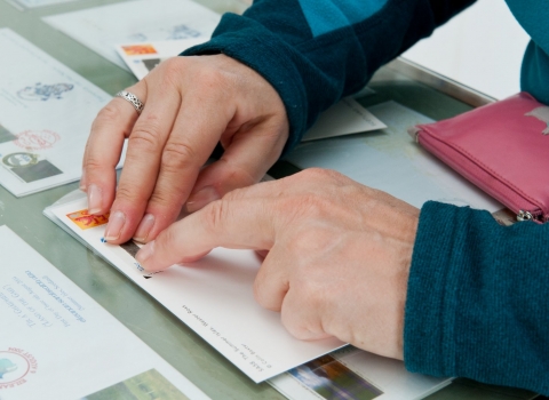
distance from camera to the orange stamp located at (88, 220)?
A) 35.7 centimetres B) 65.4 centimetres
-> B)
